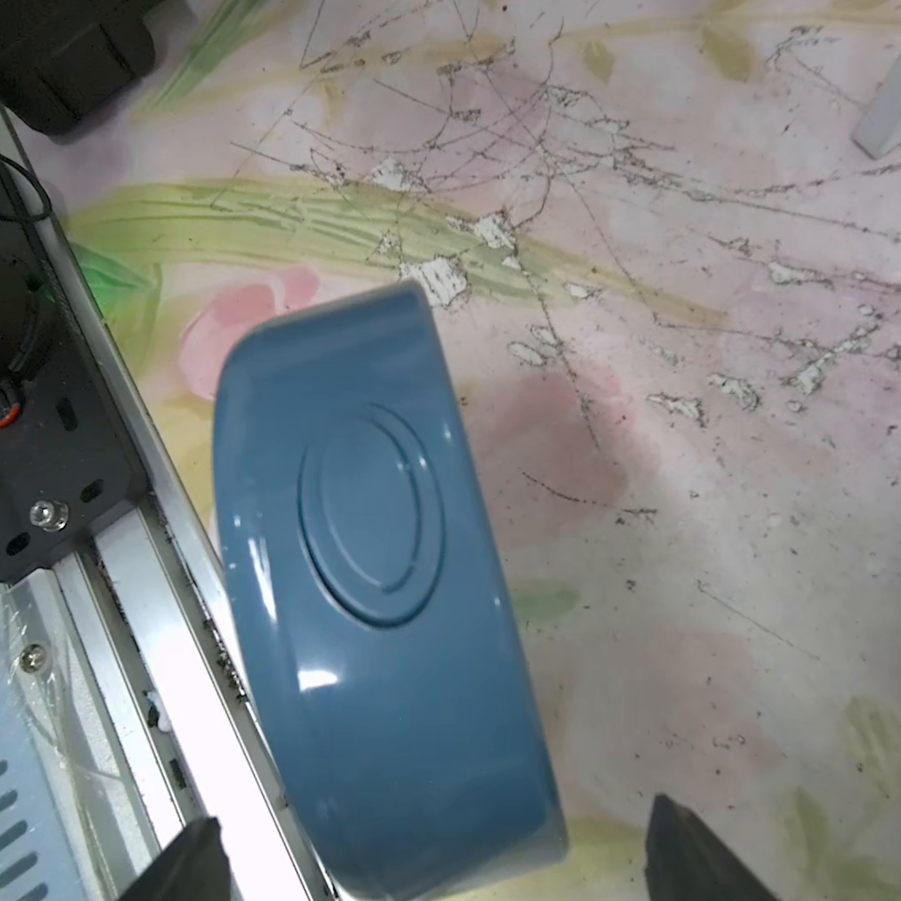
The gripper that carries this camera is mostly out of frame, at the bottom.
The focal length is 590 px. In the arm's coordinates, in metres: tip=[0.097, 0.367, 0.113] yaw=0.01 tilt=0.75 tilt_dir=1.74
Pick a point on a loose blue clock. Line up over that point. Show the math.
Loose blue clock: pixel (375, 578)
Going straight down, the gripper lands at: (436, 846)
Gap right in the image ≈ -0.005 m
Gap up in the image ≈ 0.036 m
Image right, in the arm's axes = (cos(yaw), sin(yaw)) = (cos(0.01), sin(0.01)) = (1.000, 0.010)
Image up, in the arm's axes = (-sin(yaw), cos(yaw)) = (-0.010, 1.000)
Move = gap right × image right + gap up × image up = -0.005 × (1.000, 0.010) + 0.036 × (-0.010, 1.000) = (-0.005, 0.036) m
New position = tip + move = (0.097, 0.367) + (-0.005, 0.036) = (0.092, 0.403) m
Distance to move = √((-0.005)² + 0.036²) = 0.036 m
Lined up already (within 0.02 m)? 0.036 ≥ 0.02, so no
